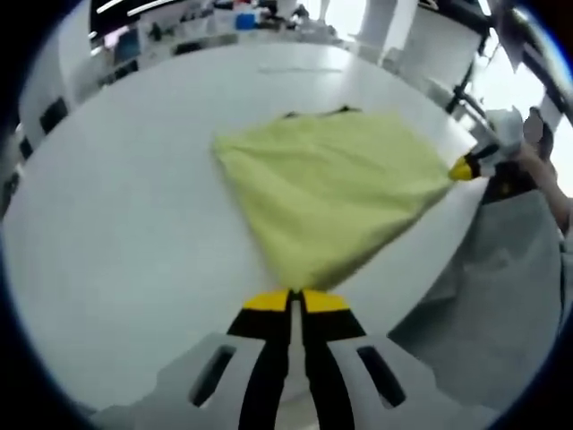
distant one of pixel (256, 277), pixel (132, 167): pixel (132, 167)
pixel (149, 253)/pixel (269, 140) farther from lens: pixel (269, 140)
less depth (pixel (303, 52) vs pixel (414, 154)): pixel (414, 154)
